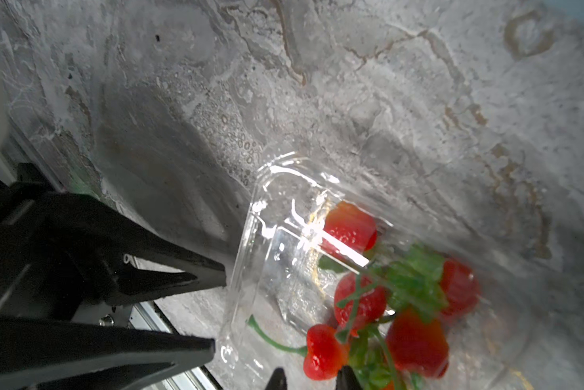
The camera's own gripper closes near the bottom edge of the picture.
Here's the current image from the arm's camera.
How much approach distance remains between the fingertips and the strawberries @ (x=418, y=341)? 0.014 meters.
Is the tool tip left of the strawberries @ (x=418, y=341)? Yes.
